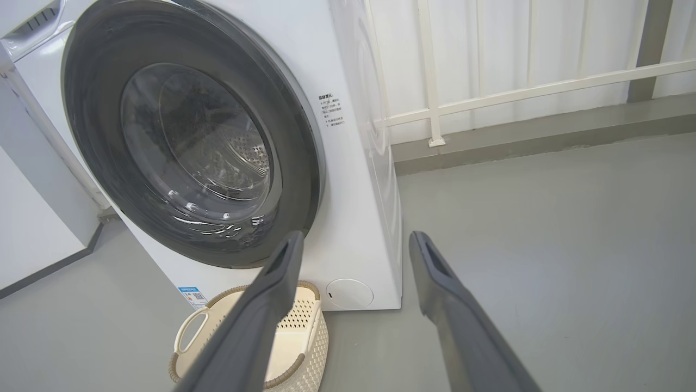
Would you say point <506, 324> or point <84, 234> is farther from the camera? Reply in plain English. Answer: Of point <506, 324> and point <84, 234>, the one with the larger depth is point <84, 234>.
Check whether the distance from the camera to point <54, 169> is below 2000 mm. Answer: yes
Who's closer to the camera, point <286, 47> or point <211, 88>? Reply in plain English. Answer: Depth-wise, of point <286, 47> and point <211, 88>, the nearer is point <286, 47>.
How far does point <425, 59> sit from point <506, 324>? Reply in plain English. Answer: The estimated distance from point <425, 59> to point <506, 324> is 927 mm.
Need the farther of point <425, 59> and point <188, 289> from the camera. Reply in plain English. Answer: Given point <425, 59> and point <188, 289>, the farther one from the lens is point <425, 59>.
